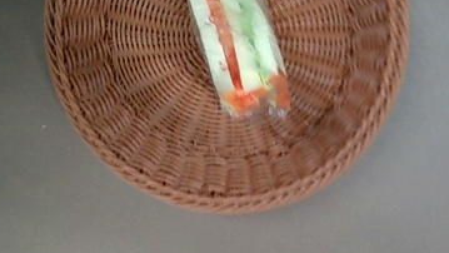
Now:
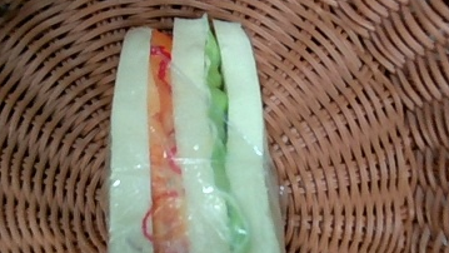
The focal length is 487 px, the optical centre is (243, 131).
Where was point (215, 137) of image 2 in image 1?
out of view
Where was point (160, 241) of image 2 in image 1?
[217, 21]
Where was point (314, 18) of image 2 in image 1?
out of view
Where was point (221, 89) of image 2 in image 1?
out of view
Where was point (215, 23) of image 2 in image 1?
out of view
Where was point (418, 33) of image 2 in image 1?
out of view
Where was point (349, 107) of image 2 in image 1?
out of view
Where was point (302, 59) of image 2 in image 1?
out of view
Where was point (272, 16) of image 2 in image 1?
out of view
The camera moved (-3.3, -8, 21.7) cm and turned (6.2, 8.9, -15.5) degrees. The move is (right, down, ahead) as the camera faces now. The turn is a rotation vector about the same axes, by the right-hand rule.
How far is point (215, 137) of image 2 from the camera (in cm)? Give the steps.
In image 1: out of view, so can't triangulate
Estimated depth: about 15.0 cm
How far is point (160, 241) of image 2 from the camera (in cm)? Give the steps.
In image 1: (217, 21)
Lens distortion: small
Corrected for the turn = (217, 21) rotated by (-6.2, -8.9, 15.5) degrees = (165, 60)
Disparity in y = 60 - 241 = -181 px
Pixels from centre = 60 - 131 = -71 px
Depth = (focal length * move down - pixels from centre * move ahead) / disparity = (487 * (-8) - (-71) * 21.7) / (-181) = (-3896 - (-1540.7)) / (-181) = -2355.3 / (-181) = 13.0 cm
